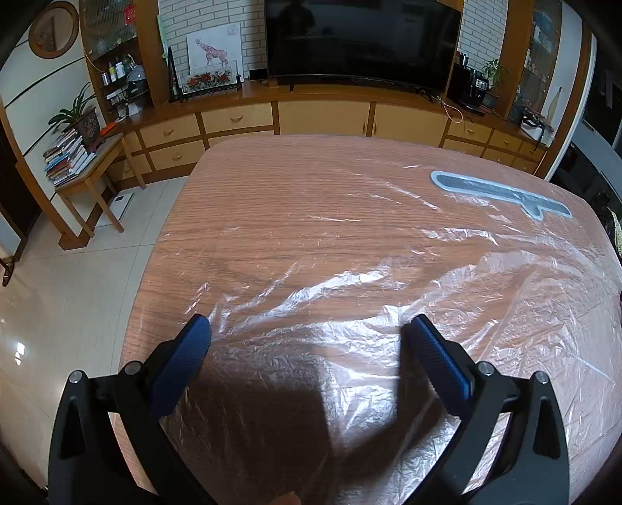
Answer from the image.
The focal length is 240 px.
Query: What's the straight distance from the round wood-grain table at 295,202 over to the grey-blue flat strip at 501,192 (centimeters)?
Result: 21.1 cm
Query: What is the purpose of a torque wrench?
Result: A torque wrench is used to tighten a fastener to a specified torque.
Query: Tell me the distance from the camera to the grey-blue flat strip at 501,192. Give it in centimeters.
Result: 18.0 cm
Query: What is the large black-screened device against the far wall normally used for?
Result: It is normally used for watching television programmes and other video content.
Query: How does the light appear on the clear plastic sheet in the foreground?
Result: Bright, glossy reflections
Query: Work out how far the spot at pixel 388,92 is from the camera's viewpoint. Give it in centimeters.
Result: 120.7 cm
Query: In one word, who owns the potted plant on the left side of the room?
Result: Unknown; the photo cannot show who owns the plant.
